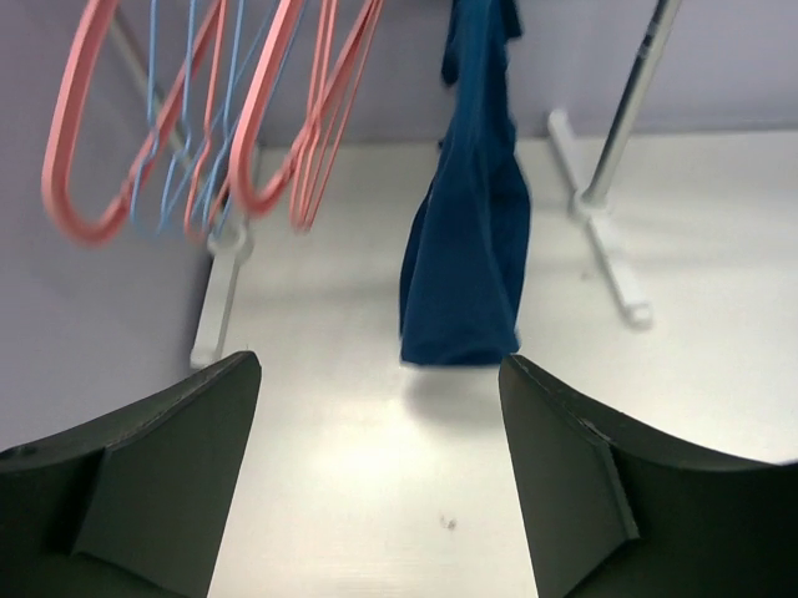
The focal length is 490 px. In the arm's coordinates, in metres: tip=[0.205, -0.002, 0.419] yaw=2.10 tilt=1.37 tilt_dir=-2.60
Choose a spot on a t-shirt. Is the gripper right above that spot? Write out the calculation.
T-shirt: pixel (468, 237)
Spot straight below the gripper: (411, 507)
Offset right in the image ≈ 0.050 m
Offset up in the image ≈ 0.155 m
Image right, in the arm's axes = (cos(yaw), sin(yaw)) = (cos(2.10), sin(2.10)) = (-0.505, 0.863)
Image up, in the arm's axes = (-sin(yaw), cos(yaw)) = (-0.863, -0.505)
Move = offset right * image right + offset up * image up = 0.050 * (-0.505, 0.863) + 0.155 * (-0.863, -0.505) = (-0.159, -0.035) m
Goal = tip + move = (0.205, -0.002) + (-0.159, -0.035) = (0.046, -0.037) m
Distance to move = sqrt((-0.159)^2 + (-0.035)^2) = 0.163 m
Lined up (within 0.02 m)? 0.163 >= 0.02, so no
